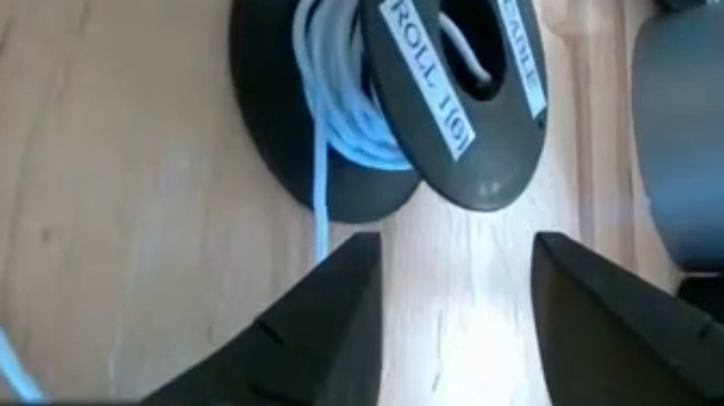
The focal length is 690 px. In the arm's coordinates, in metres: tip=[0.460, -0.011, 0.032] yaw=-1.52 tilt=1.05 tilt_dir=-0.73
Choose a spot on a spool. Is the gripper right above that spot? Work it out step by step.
Spool: at (394, 46)
Where the gripper would land: (274, 278)
Offset right in the image ~ -0.010 m, ignoring height (the point only appears right of the landing spot because of the viewpoint)
Offset up in the image ~ 0.036 m
Image right, in the arm's axes = (cos(yaw), sin(yaw)) = (cos(-1.52), sin(-1.52)) = (0.051, -0.999)
Image up, in the arm's axes = (-sin(yaw), cos(yaw)) = (0.999, 0.051)
Move = offset right * image right + offset up * image up = -0.010 * (0.051, -0.999) + 0.036 * (0.999, 0.051) = (0.035, 0.012) m
Goal = tip + move = (0.460, -0.011) + (0.035, 0.012) = (0.495, 0.001) m
Length of the move = sqrt(0.035**2 + 0.012**2) = 0.037 m
Lined up (within 0.02 m)? 0.037 >= 0.02, so no
